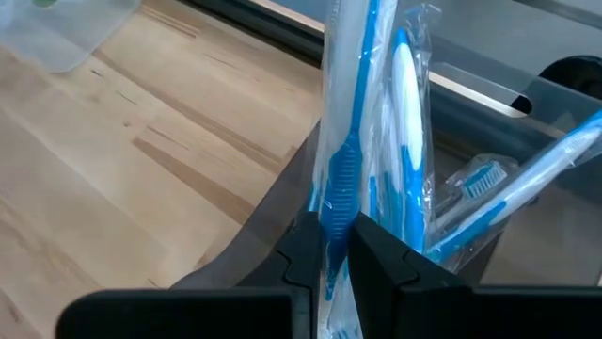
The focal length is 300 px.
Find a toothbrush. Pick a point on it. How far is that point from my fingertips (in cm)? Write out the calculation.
Where the fingertips would meet: at (336, 221), depth ~ 10.9 cm
Toothbrush: at (540, 172), depth ~ 13.0 cm
Ahead = object depth - fingertip depth = 13.0 - 10.9 = 2.1 cm
Right of the fingertips ~ 9.0 cm
Down from the fingertips ~ -1.7 cm
Straight-line distance = sqrt(ahead**2 + right**2 + down**2) = sqrt(2.1**2 + 9.0**2 + (-1.7)**2) = 9.4 cm
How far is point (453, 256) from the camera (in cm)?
13.7
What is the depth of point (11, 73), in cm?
29.4
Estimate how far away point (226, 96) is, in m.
0.26
